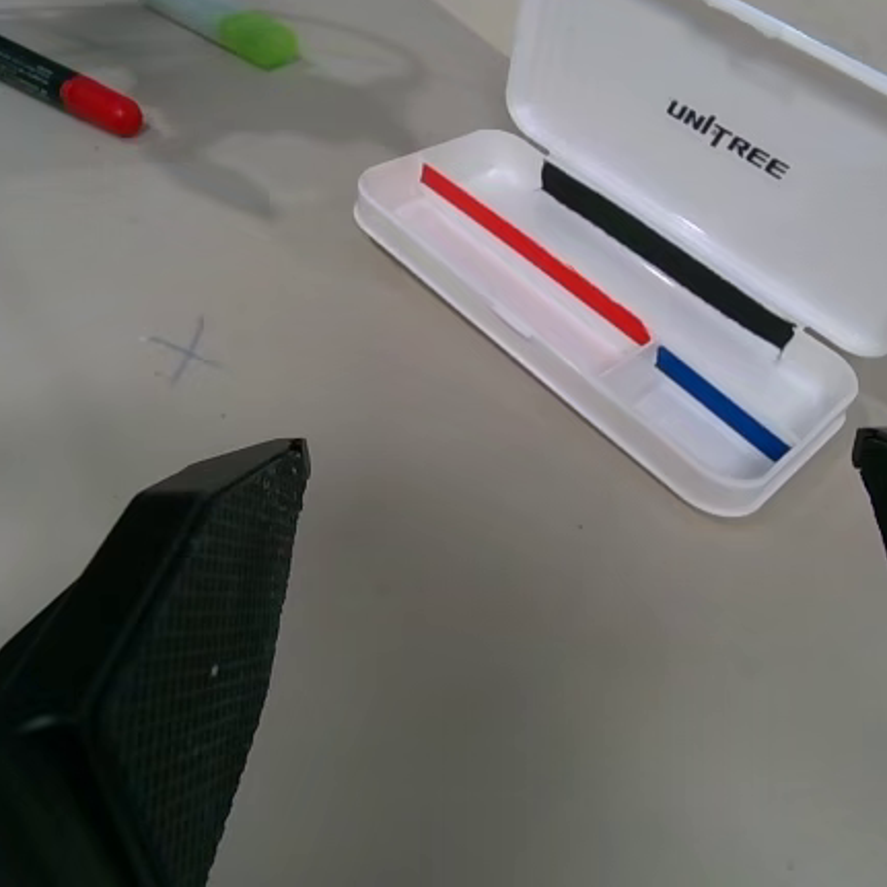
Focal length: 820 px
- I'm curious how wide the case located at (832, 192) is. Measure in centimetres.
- 19.9 cm
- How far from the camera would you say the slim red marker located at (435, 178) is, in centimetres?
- 34.0 cm
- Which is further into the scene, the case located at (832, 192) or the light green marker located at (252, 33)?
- The light green marker
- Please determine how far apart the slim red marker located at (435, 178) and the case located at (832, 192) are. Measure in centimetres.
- 15.7 cm
